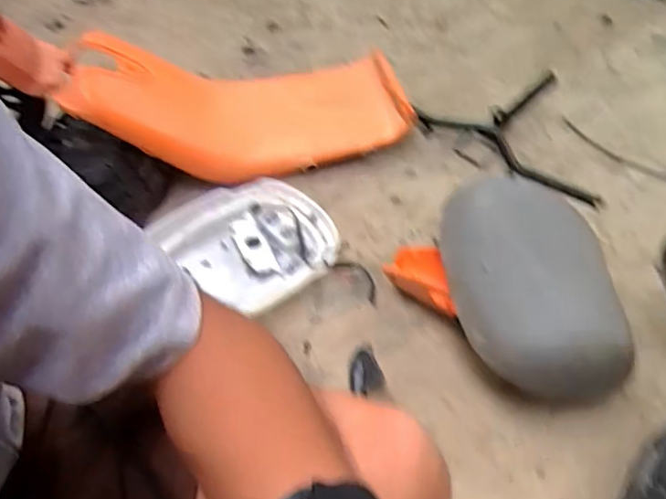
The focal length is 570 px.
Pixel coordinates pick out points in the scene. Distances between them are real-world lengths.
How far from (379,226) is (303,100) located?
0.967 feet

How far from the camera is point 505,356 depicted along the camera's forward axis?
0.776 meters

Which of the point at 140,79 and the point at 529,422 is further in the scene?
the point at 140,79

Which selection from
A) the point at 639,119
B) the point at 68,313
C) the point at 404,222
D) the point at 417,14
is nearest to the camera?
the point at 68,313

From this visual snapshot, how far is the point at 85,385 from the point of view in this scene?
301 mm

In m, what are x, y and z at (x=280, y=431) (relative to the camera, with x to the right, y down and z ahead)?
(-0.028, 0.095, 0.296)

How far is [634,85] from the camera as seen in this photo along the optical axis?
50.96 inches

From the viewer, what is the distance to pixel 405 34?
4.677 ft

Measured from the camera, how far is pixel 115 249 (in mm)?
304

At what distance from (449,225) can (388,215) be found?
226 mm

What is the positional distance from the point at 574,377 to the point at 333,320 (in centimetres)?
37.2

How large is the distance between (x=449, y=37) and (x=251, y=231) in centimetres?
76.5

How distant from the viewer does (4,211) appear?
0.250m

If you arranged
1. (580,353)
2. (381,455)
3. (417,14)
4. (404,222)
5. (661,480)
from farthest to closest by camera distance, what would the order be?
(417,14), (404,222), (580,353), (661,480), (381,455)

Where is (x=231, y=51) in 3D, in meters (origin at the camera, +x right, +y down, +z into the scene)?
(-0.241, -0.469, 1.358)

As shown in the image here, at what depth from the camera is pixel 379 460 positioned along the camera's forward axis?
1.093 ft

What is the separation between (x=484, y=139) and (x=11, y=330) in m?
1.045

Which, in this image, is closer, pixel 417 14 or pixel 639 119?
pixel 639 119

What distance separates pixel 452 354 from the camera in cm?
89.5

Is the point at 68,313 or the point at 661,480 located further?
the point at 661,480

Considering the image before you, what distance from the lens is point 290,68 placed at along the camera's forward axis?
1392 millimetres

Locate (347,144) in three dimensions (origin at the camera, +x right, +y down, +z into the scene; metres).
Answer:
(0.028, -0.202, 1.105)

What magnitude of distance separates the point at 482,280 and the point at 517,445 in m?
0.250
